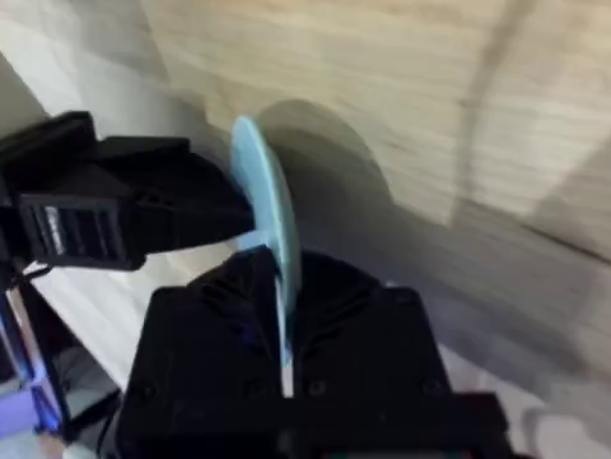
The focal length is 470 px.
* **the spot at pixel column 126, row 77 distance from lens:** 30 cm.
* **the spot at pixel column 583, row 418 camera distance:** 17 cm.
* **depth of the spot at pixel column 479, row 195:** 17 cm.
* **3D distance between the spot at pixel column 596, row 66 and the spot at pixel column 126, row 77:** 27 cm.
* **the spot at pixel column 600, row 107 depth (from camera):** 13 cm.
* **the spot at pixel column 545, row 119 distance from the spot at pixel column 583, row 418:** 11 cm.
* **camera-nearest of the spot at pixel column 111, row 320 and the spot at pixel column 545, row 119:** The spot at pixel column 545, row 119.
